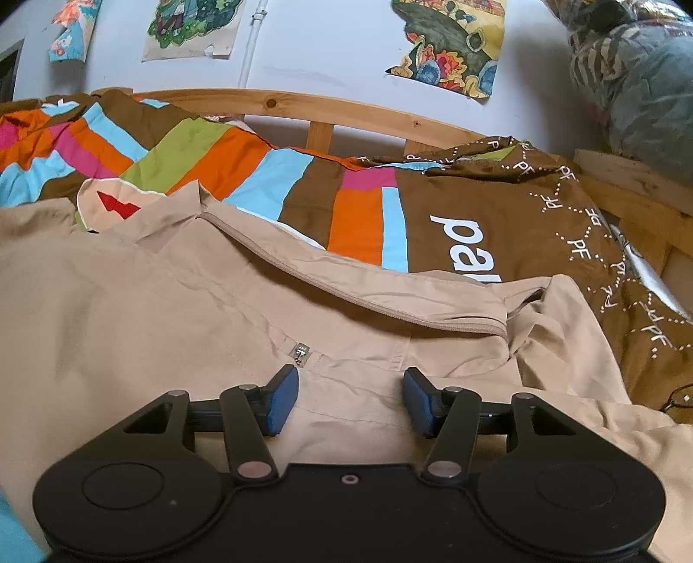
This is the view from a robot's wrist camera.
- From the pale wall at (312, 47), how far is the pine headboard at (302, 106)? Tell me briefly.
- Around 0.167 m, point to point.
- Give me the depth of the striped duvet at (243, 173). Tell me briefly.
- That's 0.480 m.
- So which is further, the pine headboard at (302, 106) or the surface at (159, 136)? Tell me briefly.
- It would be the pine headboard at (302, 106).
- At what distance from the camera does the surface at (218, 535) appear? Tell me briefly.
- About 0.038 m from the camera.
- At what distance from the camera does the pale wall at (312, 47) appear? Tell me briefly.
- That's 0.543 m.
- I wonder if the surface at (575, 389) is further away from the camera than the surface at (99, 218).
- no
- Which object, the surface at (473, 415) or the surface at (144, 146), has more distance to the camera? Tell me briefly.
- It's the surface at (144, 146).
